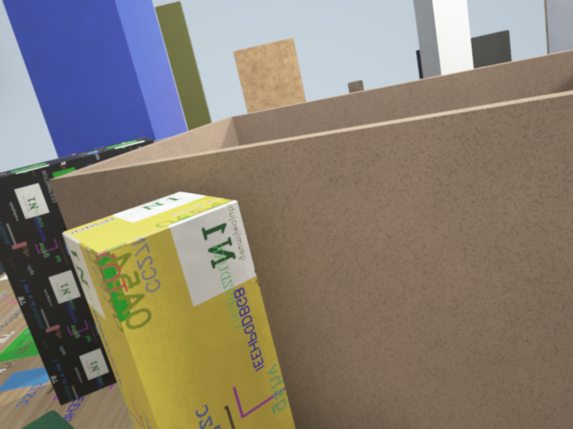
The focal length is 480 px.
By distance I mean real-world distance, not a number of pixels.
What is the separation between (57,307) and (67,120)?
102.0cm

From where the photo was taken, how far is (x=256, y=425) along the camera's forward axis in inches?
9.74

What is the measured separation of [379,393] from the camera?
284 mm

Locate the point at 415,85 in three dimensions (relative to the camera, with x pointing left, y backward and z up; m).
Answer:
(-0.122, -0.454, 0.122)

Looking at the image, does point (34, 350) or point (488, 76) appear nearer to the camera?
point (488, 76)

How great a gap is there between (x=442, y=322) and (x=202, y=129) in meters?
0.31

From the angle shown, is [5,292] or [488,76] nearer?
[488,76]

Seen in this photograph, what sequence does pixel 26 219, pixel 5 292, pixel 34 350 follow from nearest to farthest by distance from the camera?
pixel 26 219
pixel 34 350
pixel 5 292

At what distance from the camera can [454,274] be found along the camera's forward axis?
24.3cm

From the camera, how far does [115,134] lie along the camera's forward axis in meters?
1.33

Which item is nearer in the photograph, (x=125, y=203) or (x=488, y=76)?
(x=125, y=203)

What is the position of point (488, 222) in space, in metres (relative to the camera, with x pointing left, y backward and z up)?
(-0.096, -0.228, -0.004)

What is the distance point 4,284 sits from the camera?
2.868ft

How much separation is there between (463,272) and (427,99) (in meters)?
0.26

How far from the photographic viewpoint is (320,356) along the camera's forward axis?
0.29 meters

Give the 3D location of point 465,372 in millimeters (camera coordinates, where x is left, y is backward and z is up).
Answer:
(-96, -259, -86)

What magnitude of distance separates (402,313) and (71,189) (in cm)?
22.3

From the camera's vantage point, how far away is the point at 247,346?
9.40 inches

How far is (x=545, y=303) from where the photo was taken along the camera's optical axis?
232 millimetres

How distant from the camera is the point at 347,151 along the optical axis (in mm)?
241

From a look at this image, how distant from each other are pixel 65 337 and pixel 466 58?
101.84 inches

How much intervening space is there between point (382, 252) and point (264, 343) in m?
0.08

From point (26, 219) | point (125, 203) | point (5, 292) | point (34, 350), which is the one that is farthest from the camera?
point (5, 292)
